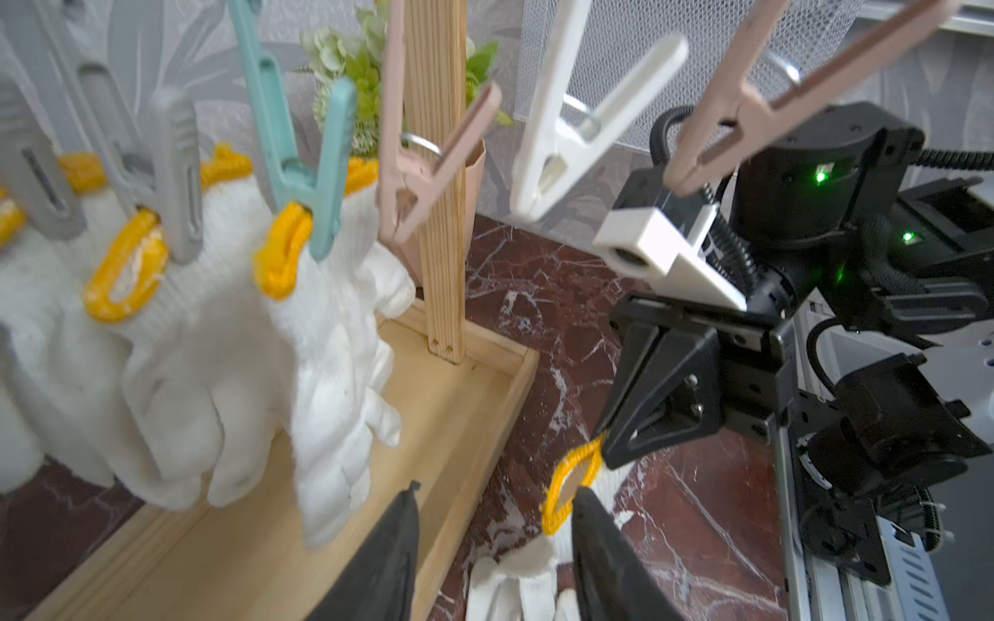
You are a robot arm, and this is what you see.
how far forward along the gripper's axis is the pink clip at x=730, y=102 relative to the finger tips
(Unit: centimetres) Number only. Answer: 4.7
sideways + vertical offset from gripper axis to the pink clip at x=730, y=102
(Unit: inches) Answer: right 2.5; up 3.6
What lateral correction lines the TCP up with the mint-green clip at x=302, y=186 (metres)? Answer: left 0.066
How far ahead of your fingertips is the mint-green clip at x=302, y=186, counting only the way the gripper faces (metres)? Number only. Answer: 0.062
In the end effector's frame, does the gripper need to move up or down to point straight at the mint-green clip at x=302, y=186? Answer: up
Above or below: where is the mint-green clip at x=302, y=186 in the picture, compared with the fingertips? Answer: above
